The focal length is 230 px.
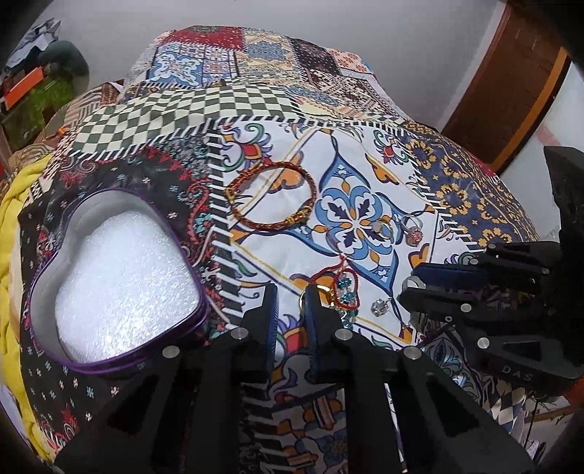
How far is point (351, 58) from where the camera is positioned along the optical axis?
0.592m

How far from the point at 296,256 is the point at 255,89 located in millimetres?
198

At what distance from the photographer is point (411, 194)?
0.199m

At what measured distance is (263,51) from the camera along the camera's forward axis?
478 millimetres

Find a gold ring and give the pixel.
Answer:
(383, 230)

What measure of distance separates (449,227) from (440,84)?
2154mm

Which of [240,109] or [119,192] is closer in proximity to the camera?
[119,192]

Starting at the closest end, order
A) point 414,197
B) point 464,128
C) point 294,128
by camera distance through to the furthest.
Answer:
point 294,128 → point 414,197 → point 464,128

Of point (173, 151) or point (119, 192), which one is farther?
point (173, 151)

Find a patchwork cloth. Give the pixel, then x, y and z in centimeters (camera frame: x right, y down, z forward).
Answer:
[255, 91], at (-4.2, -15.9, 21.0)

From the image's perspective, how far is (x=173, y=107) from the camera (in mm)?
179

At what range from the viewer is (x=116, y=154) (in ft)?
0.490

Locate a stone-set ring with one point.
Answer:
[410, 226]

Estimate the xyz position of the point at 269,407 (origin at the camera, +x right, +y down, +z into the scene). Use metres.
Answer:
(-0.012, 0.085, 0.086)

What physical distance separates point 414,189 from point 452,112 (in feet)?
7.574

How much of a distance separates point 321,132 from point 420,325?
6.93 inches

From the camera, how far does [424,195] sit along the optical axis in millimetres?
203

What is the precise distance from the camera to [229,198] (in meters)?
0.152

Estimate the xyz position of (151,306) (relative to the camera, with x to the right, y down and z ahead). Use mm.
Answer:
(-63, 32, 82)

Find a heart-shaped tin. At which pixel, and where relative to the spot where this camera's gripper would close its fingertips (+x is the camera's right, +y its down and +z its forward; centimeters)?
(120,277), offset (-8.6, -1.3, -4.4)

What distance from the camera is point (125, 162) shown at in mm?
149
